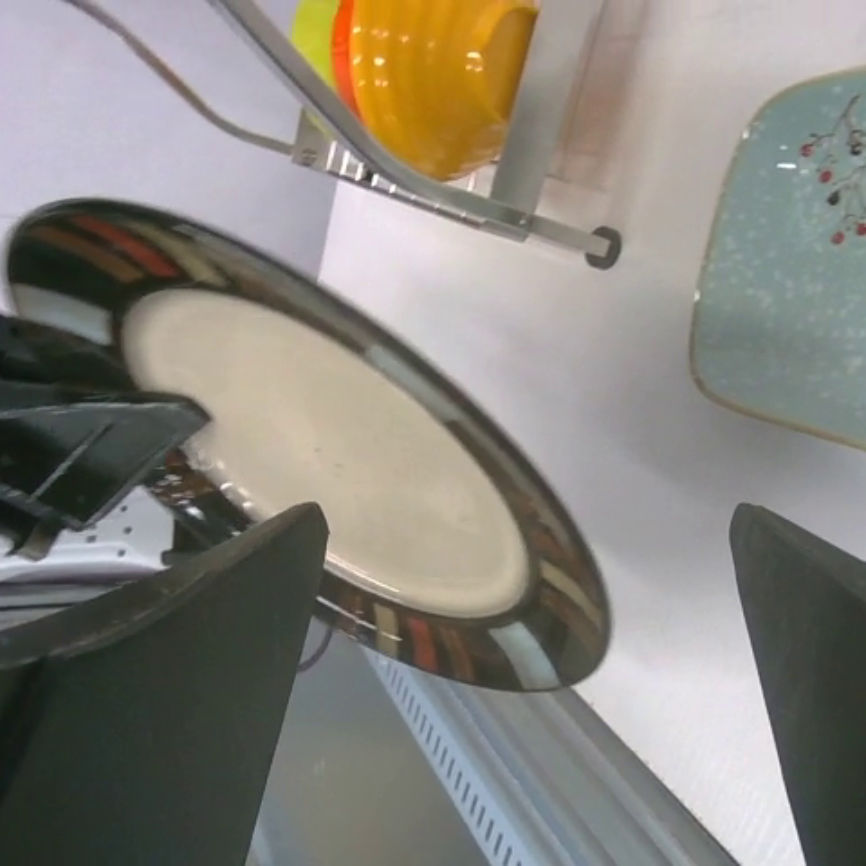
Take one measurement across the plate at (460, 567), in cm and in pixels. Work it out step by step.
True size ≈ 21.0 cm
Opposite edges: (8, 260), (607, 643)
Apparent size = √((607 − 8)² + (643 − 260)²) = 711 px
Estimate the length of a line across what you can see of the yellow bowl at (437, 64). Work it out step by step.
True size ≈ 7.7 cm
Opposite edges: (354, 90), (515, 90)
Apparent size = 515 − 354 = 161 px
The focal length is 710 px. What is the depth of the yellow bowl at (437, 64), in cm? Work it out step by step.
Depth = focal length × true size ÷ apparent size = 710 × 7.7 ÷ 161 = 34.0 cm
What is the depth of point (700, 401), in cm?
33.8
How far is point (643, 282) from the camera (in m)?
0.38
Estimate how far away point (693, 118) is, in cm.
35.7
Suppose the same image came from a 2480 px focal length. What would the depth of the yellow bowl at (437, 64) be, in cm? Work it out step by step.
Depth = focal length × true size ÷ apparent size = 2480 × 7.7 ÷ 161 = 118.6 cm
